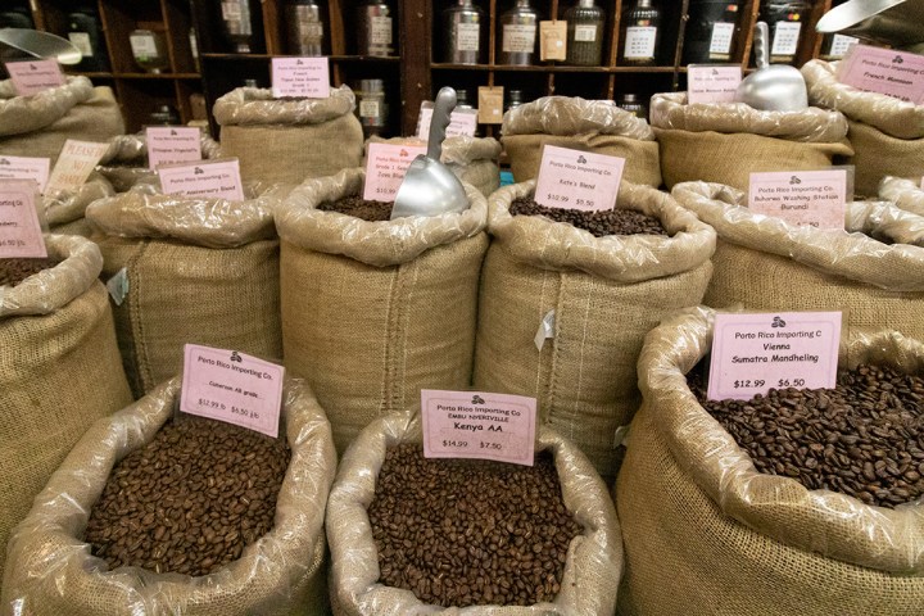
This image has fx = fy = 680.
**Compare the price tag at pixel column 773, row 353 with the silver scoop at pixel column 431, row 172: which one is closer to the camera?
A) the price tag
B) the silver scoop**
A)

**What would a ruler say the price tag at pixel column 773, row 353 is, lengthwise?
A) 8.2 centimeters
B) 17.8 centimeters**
B)

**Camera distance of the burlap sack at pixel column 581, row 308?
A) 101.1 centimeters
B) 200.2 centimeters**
A)

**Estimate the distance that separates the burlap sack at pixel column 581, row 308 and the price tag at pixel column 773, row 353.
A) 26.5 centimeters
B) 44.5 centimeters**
A)

